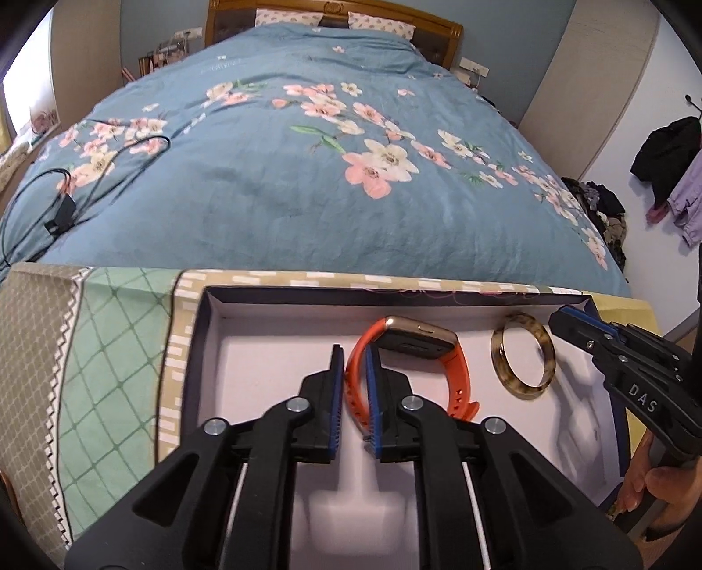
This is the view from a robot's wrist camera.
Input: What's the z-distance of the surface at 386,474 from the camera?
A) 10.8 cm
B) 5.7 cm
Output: A) 10.8 cm
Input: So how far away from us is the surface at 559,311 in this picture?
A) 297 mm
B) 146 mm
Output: B) 146 mm
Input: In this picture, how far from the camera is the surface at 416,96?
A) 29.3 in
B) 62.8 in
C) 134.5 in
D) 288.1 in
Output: A) 29.3 in
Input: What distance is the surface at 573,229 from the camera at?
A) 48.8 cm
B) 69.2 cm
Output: A) 48.8 cm
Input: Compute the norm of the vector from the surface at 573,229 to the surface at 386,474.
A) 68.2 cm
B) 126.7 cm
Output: A) 68.2 cm
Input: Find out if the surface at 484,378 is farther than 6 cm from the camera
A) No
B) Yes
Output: B) Yes
